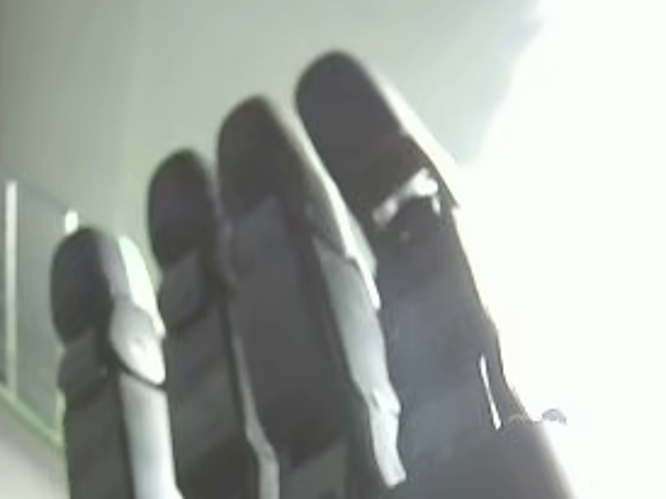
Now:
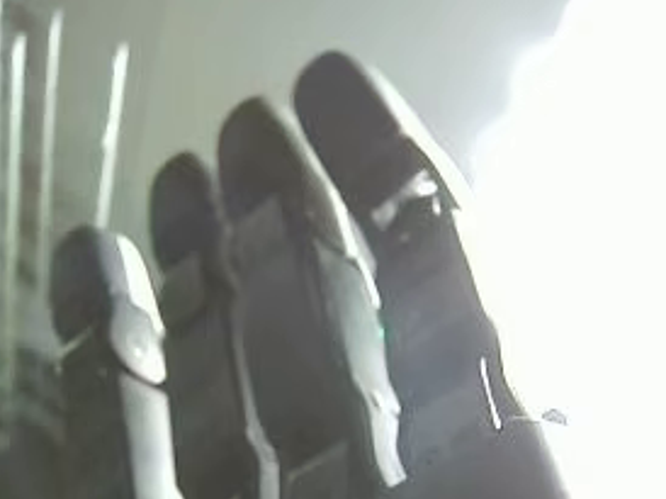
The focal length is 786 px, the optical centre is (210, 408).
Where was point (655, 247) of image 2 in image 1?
[599, 340]
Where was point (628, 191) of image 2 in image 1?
[566, 291]
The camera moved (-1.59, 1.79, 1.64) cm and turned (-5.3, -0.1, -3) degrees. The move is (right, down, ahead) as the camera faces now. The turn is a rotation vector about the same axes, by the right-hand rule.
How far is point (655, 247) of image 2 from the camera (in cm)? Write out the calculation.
In image 1: (599, 340)
Lens distortion: small
With the camera's turn undone = (599, 340) rotated by (5.3, 0.1, 3) degrees = (610, 287)
Disparity in x = 610 - 655 = -45 px
Pixels from centre = 610 - 210 = 400 px
Depth = (focal length * move right - pixels from centre * move ahead) / disparity = (786 * (-1.59) - 400 * 1.64) / (-45) = (-1249.74 - 656) / (-45) = -1905.74 / (-45) = 42.3 cm
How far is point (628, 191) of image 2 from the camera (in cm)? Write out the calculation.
In image 1: (566, 291)
Lens distortion: small
With the camera's turn undone = (566, 291) rotated by (5.3, 0.1, 3) degrees = (581, 235)
Disparity in x = 581 - 628 = -47 px
Pixels from centre = 581 - 210 = 371 px
Depth = (focal length * move right - pixels from centre * move ahead) / disparity = (786 * (-1.59) - 371 * 1.64) / (-47) = (-1249.74 - 608.44) / (-47) = -1858.18 / (-47) = 39.5 cm
